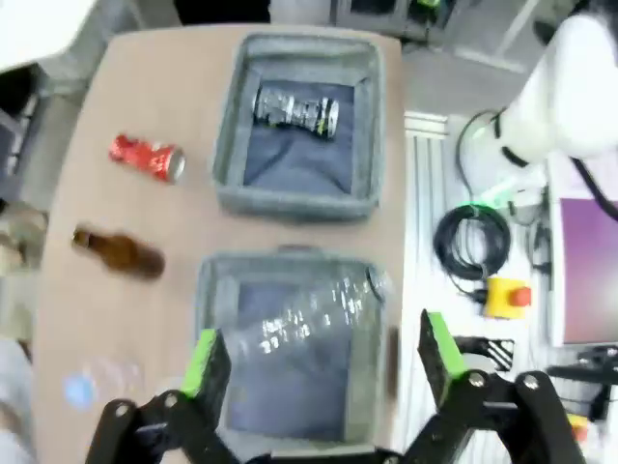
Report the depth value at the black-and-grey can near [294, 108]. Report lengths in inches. 20 in.
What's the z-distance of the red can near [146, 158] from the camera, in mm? 486 mm.
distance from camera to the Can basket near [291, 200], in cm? 43 cm.
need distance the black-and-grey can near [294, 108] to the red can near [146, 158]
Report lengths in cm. 24 cm.
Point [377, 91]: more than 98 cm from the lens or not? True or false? False.
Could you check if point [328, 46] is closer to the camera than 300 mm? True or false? False.
